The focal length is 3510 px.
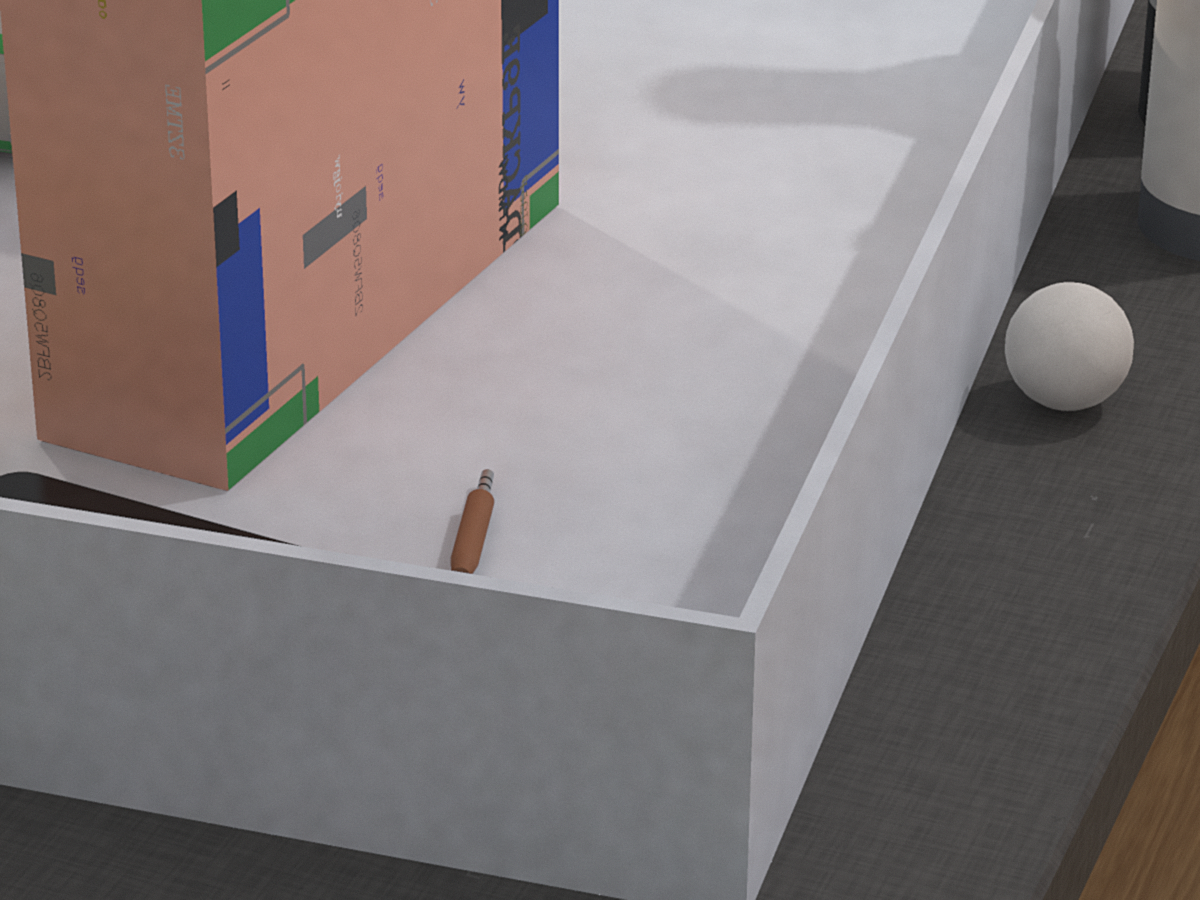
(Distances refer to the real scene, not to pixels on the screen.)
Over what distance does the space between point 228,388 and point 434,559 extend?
0.232 feet

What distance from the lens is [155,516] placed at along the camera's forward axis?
0.891 metres

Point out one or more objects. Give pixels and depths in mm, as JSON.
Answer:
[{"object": "ball", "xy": [1069, 346], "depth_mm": 942}]

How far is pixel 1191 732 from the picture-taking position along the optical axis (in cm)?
190.8

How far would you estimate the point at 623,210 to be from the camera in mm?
1064

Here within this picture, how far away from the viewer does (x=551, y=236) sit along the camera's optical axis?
1049 millimetres

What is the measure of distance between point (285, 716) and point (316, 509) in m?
0.142

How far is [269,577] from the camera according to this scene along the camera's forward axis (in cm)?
75.8

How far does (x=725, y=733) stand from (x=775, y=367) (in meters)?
0.251

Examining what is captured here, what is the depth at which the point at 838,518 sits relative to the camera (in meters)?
0.803

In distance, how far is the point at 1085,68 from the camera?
3.659 feet

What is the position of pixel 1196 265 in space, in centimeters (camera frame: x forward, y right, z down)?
(104.1, 17.7, -5.5)

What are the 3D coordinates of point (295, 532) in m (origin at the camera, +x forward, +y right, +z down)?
(0.901, -0.078, 0.021)

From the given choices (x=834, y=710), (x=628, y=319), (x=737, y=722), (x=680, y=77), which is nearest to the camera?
(x=737, y=722)

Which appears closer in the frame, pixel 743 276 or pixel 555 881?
pixel 555 881

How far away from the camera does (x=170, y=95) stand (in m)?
0.866

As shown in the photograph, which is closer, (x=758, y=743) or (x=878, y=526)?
(x=758, y=743)

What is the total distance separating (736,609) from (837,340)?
0.145 m
